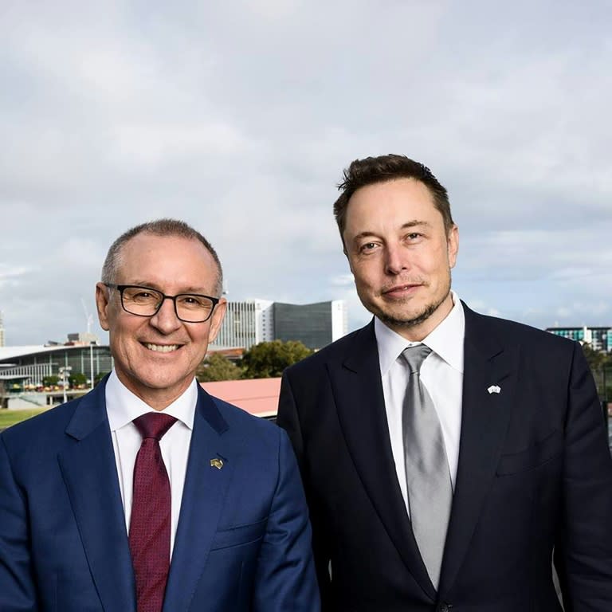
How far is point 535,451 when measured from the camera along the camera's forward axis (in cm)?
273

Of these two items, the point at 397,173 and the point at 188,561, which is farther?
the point at 397,173

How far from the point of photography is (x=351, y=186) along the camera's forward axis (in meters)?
2.98

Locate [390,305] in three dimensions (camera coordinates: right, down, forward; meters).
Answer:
(0.36, 0.00, 2.80)

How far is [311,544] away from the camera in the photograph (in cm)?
260

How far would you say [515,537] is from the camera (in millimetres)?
2662

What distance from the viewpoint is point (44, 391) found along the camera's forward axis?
7712 cm

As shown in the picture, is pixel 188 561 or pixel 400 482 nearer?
pixel 188 561

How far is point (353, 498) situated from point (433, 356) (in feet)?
2.28

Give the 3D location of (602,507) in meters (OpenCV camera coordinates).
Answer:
(1.23, 0.84, 2.75)

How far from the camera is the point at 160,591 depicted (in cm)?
225

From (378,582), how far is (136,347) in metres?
1.35

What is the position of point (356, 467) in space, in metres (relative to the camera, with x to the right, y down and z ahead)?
(0.21, 0.68, 2.78)

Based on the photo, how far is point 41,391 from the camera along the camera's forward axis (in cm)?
7806

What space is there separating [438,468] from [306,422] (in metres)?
0.66

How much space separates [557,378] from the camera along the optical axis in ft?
9.25

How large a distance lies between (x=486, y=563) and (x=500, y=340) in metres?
0.93

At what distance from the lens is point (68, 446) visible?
2.36 m

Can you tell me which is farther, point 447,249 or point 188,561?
point 447,249

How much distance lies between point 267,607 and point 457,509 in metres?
0.81

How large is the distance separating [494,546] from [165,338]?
1.53 m
